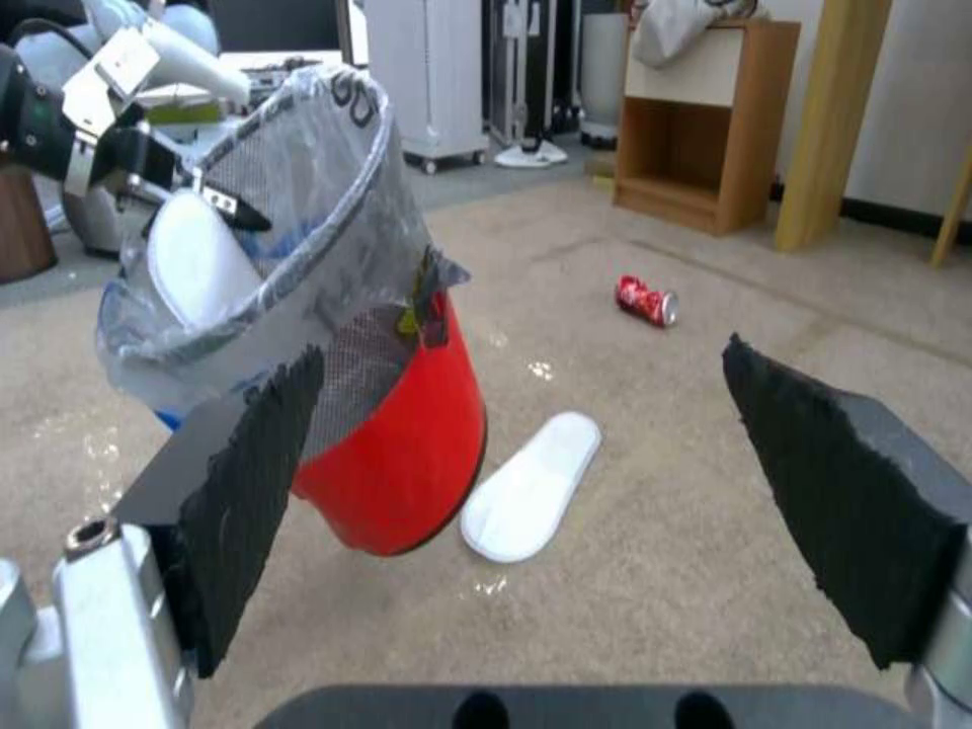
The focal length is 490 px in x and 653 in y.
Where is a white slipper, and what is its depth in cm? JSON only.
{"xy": [514, 512], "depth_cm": 61.5}
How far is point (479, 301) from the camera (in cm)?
112.4
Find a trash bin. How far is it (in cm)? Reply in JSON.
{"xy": [355, 285], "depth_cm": 31.2}
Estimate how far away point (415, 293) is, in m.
0.358
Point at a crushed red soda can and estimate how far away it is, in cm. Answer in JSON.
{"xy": [643, 302], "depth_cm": 102.7}
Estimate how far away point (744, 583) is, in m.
0.543
